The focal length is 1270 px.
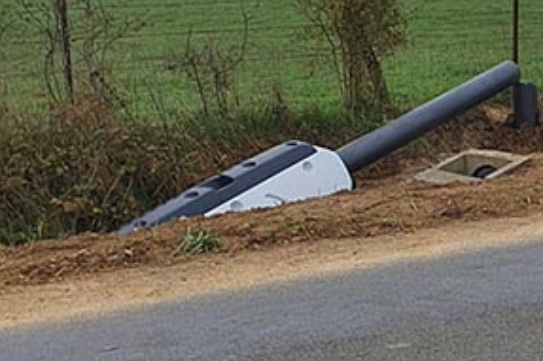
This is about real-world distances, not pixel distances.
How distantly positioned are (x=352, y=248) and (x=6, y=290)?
1.92 meters

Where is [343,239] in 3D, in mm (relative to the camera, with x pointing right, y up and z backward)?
(427, -348, -7520)

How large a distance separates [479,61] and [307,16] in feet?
17.8

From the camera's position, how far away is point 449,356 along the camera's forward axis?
529 cm

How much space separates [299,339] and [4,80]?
5499mm

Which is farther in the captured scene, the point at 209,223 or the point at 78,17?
the point at 78,17

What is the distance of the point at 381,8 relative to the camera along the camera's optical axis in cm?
1160

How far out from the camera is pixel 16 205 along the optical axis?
9.17 metres

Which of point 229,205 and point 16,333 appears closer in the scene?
point 16,333

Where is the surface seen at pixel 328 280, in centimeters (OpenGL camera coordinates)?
(29, -52, -654)

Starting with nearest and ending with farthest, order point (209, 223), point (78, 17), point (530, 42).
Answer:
1. point (209, 223)
2. point (78, 17)
3. point (530, 42)

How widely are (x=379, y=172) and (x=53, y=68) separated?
2.92 metres

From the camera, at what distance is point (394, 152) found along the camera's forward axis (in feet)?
35.4

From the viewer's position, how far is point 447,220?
7.88 m

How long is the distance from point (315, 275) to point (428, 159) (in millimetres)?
4749

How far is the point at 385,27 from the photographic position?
38.3 feet

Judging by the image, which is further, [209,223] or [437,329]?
[209,223]

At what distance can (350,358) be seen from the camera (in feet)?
17.5

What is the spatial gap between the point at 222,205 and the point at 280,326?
119 inches

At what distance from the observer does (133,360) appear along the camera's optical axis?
214 inches

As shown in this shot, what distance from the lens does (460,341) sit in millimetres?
5475

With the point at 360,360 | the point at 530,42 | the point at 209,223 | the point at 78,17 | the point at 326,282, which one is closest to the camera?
the point at 360,360

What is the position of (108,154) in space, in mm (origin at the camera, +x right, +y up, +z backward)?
(-1228, 203, -9700)
